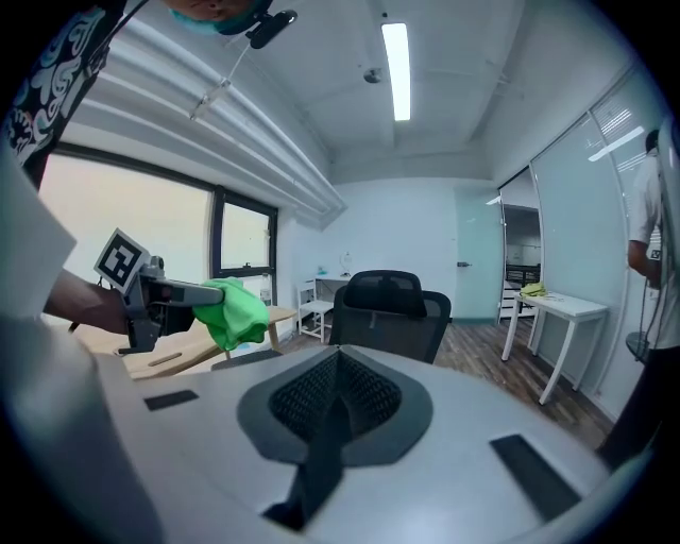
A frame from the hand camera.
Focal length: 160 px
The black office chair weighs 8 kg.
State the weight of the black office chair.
8 kg

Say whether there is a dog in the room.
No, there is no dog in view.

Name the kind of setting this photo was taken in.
It is an indoor office-like room with white walls and a wood-look floor.

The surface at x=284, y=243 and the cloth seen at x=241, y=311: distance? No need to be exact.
2.2 m

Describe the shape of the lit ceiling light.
It is a long, narrow rectangle.

